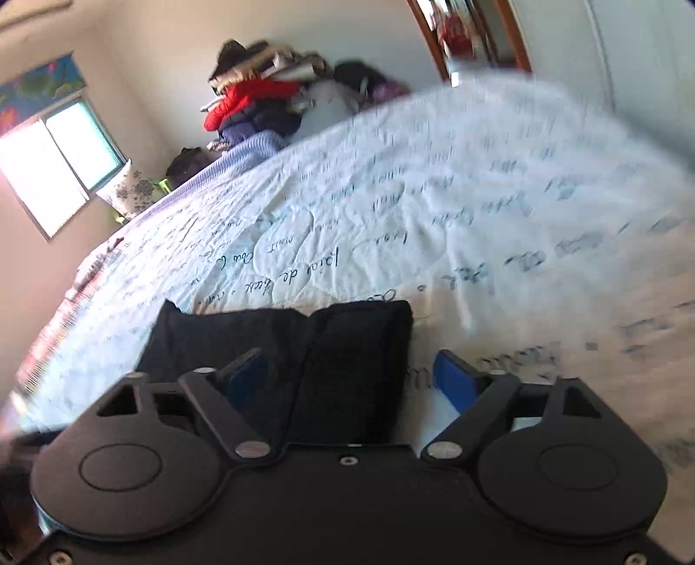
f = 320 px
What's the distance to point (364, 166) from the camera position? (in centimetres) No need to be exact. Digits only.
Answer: 40
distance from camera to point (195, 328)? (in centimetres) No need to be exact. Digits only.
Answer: 25
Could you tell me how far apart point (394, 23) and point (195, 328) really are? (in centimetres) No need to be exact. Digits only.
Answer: 252
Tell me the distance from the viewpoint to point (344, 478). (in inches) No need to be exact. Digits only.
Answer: 2
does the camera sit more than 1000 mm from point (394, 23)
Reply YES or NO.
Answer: YES
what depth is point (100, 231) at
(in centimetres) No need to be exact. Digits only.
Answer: 205
